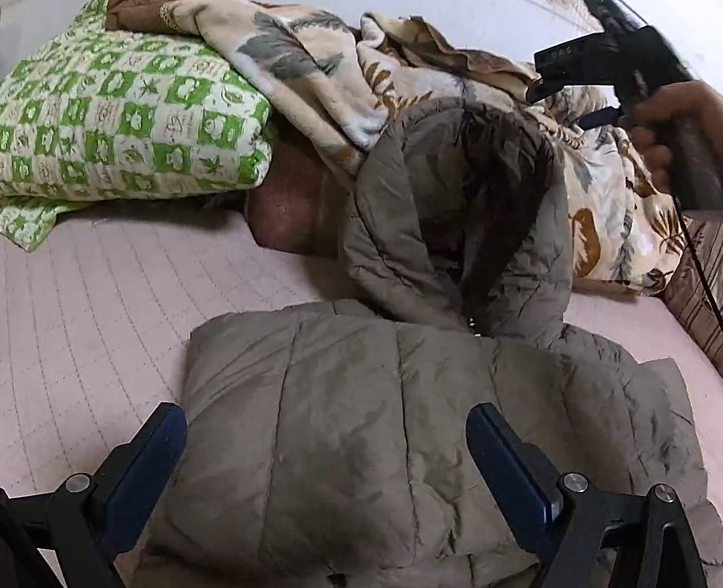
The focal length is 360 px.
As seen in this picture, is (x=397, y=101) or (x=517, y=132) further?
(x=397, y=101)

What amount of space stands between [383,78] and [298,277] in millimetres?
284

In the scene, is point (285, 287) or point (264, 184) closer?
point (285, 287)

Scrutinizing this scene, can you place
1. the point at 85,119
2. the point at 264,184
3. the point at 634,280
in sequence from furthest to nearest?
the point at 634,280 → the point at 264,184 → the point at 85,119

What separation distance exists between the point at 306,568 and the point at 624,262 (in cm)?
61.8

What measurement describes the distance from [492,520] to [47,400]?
32.9 cm

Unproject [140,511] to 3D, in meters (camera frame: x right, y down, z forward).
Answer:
(-0.054, 0.055, 0.066)

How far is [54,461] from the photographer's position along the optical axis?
0.165m

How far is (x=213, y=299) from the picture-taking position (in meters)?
0.352

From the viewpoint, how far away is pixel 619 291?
22.25 inches

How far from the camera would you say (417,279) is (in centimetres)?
34.9

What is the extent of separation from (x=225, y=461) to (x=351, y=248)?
0.752 feet

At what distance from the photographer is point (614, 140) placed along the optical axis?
59.0 centimetres

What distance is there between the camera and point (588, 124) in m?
0.310

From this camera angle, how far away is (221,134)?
31.4 cm

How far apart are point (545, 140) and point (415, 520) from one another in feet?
1.363

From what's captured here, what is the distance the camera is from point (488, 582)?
146mm

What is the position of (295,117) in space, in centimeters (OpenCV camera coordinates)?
(-6.9, -19.5, 35.8)

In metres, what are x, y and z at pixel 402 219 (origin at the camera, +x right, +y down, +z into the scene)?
(0.039, -0.070, 0.337)

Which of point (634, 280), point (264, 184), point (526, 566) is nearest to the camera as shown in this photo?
point (526, 566)

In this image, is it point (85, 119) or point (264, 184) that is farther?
point (264, 184)

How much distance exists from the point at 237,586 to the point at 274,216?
0.420 m

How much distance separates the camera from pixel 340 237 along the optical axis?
0.352 meters
